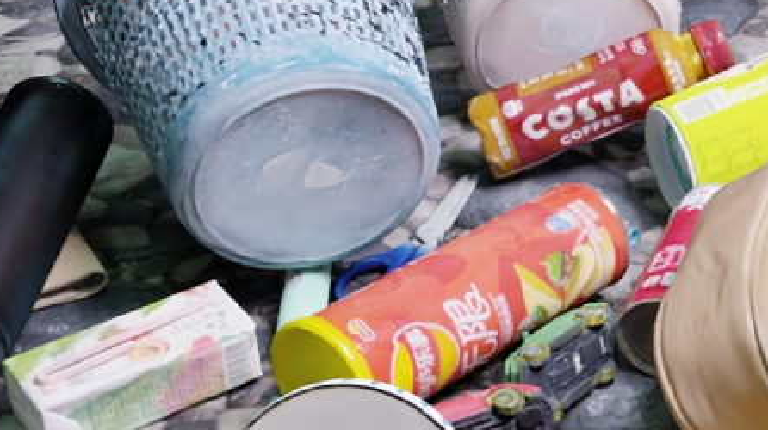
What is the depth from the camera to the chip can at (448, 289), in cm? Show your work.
Edge pixels: (283, 393), (622, 221)
Real size across the view ≈ 20.7 cm
Size in pixels = sqrt((622 - 283)^2 + (393 - 221)^2) = 380 px
Focal length ≈ 1580 px
Depth = focal length * real size / size in pixels = 1580 * 20.7 / 380 = 86.1 cm
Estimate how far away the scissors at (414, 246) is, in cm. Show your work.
Edge pixels: (332, 297), (477, 185)
Real size across the view ≈ 11.4 cm
Size in pixels = sqrt((477 - 332)^2 + (297 - 185)^2) = 183 px
Depth = focal length * real size / size in pixels = 1580 * 11.4 / 183 = 98.4 cm
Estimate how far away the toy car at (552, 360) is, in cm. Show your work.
Edge pixels: (505, 380), (606, 304)
Real size across the view ≈ 6.9 cm
Size in pixels = sqrt((606 - 505)^2 + (380 - 304)^2) = 126 px
Depth = focal length * real size / size in pixels = 1580 * 6.9 / 126 = 86.5 cm
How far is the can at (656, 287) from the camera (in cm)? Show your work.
Edge pixels: (703, 185), (637, 371)
Real size across the view ≈ 11.4 cm
Size in pixels = sqrt((703 - 637)^2 + (371 - 185)^2) = 197 px
Depth = focal length * real size / size in pixels = 1580 * 11.4 / 197 = 91.4 cm
